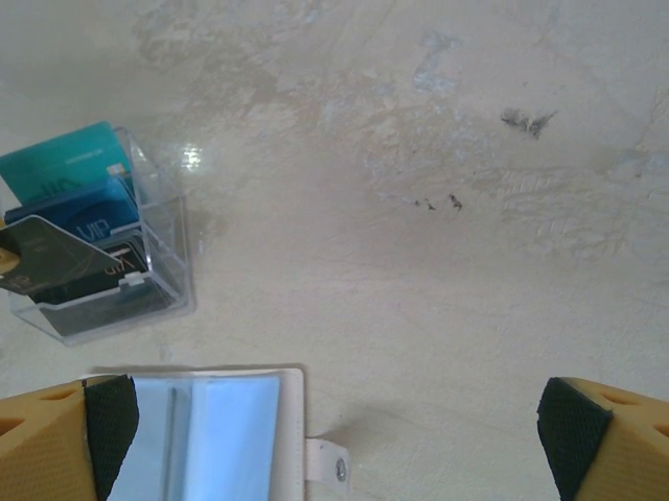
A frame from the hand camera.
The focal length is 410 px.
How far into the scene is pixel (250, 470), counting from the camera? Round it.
About 24 cm.
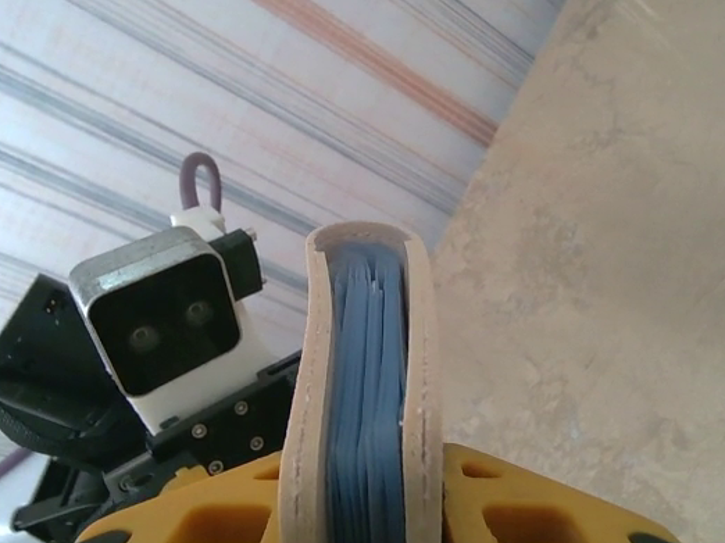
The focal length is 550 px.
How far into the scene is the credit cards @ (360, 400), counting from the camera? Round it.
About 7 cm.
